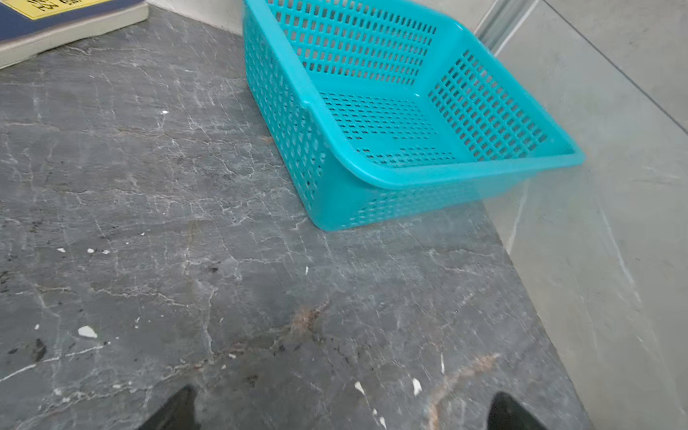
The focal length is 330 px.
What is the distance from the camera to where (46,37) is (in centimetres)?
25.5

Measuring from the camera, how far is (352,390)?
0.215m

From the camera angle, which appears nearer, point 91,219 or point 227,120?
point 91,219

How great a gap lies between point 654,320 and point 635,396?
0.076 m

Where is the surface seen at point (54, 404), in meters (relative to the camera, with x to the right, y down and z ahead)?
(-0.135, 0.083, 0.152)

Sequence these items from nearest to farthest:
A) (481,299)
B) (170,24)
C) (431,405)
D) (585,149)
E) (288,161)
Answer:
(431,405), (288,161), (481,299), (170,24), (585,149)

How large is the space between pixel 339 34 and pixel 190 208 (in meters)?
0.258

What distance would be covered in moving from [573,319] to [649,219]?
129 mm

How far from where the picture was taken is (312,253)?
0.867ft

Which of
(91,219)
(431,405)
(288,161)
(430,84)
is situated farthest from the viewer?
(430,84)

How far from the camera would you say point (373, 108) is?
1.431 feet

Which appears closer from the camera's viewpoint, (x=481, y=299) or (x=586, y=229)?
(x=481, y=299)

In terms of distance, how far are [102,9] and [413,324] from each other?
1.233 feet

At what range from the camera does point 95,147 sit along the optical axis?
23.5 cm

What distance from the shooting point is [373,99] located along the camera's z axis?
17.74 inches

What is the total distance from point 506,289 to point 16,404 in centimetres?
38.2

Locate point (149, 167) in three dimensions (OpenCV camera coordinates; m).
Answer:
(-0.145, -0.032, 0.244)

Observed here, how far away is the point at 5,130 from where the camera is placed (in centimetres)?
21.4

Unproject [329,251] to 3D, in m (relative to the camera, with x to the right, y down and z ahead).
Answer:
(-0.013, 0.029, 0.273)

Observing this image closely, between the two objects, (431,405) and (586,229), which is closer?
(431,405)

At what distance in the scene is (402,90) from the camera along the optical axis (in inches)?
19.21

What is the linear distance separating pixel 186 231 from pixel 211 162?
0.221 feet

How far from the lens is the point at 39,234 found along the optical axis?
0.620ft
